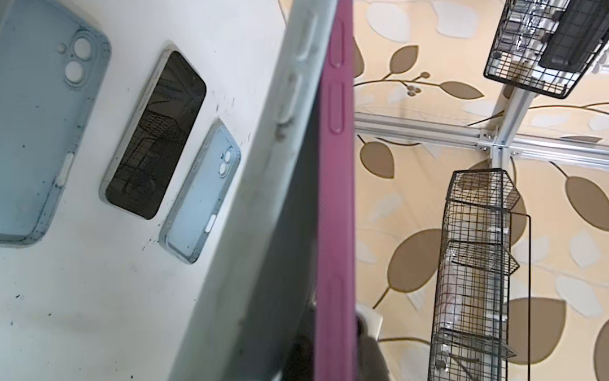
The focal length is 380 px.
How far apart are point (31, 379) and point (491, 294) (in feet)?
2.051

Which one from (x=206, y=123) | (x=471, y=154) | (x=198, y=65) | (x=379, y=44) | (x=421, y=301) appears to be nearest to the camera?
(x=198, y=65)

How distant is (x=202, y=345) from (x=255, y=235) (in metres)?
0.019

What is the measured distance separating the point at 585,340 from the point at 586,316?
0.120 feet

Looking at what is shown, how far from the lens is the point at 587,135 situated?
27.14 inches

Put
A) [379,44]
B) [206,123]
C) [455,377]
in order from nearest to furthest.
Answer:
[206,123], [455,377], [379,44]

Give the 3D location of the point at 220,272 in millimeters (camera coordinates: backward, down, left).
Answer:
(-69, 13, 14)

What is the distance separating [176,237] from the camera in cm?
43.7

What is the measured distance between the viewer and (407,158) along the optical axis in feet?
2.693

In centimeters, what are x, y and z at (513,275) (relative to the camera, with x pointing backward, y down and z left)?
(-67.5, 14.2, -38.1)

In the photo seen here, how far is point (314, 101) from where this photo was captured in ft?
0.251

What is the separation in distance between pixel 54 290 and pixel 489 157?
742mm

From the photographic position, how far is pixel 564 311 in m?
0.644

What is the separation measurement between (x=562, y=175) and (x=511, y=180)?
10.1cm

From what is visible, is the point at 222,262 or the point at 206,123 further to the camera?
the point at 206,123

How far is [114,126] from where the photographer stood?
0.330 meters

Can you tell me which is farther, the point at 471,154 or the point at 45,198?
the point at 471,154

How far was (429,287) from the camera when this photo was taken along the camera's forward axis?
0.713 meters

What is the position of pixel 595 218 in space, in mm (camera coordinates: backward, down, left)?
(-685, 50, -558)

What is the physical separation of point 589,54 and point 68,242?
0.483m

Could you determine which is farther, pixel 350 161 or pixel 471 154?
pixel 471 154

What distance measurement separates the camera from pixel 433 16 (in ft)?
1.815

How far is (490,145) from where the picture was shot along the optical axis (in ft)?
2.470
